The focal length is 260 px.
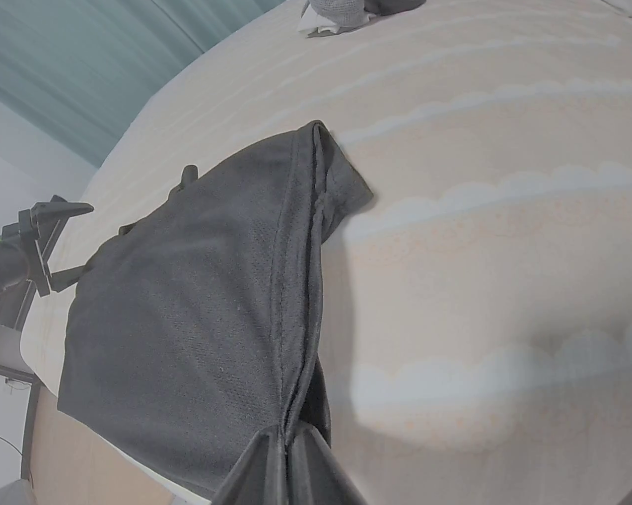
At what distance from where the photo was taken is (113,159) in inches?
28.82

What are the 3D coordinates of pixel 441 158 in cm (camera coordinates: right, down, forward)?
(6.7, -5.1, 13.1)

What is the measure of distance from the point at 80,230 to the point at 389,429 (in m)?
0.776

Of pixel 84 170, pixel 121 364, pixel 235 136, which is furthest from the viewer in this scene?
pixel 84 170

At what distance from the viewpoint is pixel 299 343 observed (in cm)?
9.7

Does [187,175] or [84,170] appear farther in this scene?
[84,170]

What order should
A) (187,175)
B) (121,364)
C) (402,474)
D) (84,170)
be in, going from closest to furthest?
(402,474)
(121,364)
(187,175)
(84,170)

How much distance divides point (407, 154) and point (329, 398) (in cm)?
13.2

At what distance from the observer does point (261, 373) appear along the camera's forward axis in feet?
0.317

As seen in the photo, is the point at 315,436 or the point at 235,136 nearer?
the point at 315,436

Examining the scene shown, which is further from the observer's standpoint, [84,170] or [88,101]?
[84,170]

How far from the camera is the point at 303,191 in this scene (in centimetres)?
13.6

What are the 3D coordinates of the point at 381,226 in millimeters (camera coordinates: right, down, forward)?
(32, -13, 126)

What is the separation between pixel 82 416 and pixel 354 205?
10.39 inches

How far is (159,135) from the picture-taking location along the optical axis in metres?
0.474

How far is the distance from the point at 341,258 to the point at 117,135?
7.955ft

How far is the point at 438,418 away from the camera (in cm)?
7.5

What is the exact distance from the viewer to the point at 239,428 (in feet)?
0.289

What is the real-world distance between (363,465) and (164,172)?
15.23 inches

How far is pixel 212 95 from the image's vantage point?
1.336ft

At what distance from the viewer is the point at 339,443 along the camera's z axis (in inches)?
3.26

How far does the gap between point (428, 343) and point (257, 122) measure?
25.1 cm

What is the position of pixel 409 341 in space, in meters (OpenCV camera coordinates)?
(0.037, 0.033, 0.093)
